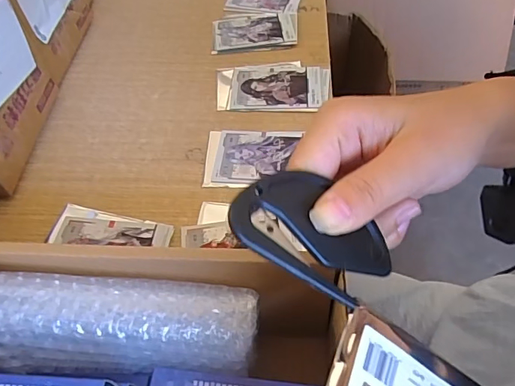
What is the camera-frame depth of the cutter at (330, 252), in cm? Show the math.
Edge pixels: (243, 188), (388, 275)
Physical size across the view ≈ 6.5 cm
Apparent size = √((388 − 243)² + (275 − 188)²) = 169 px
Focal length ≈ 440 px
Depth = focal length × physical size / apparent size = 440 × 6.5 / 169 = 16.9 cm
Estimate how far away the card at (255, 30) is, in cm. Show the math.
Edge pixels: (212, 35), (297, 28)
Physical size across the view ≈ 11.0 cm
Apparent size = √((297 − 212)² + (35 − 28)²) = 85 px
Depth = focal length × physical size / apparent size = 440 × 11.0 / 85 = 56.9 cm
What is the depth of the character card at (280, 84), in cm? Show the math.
Edge pixels: (216, 87), (331, 87)
Physical size across the view ≈ 12.9 cm
Apparent size = 331 − 216 = 115 px
Depth = focal length × physical size / apparent size = 440 × 12.9 / 115 = 49.4 cm
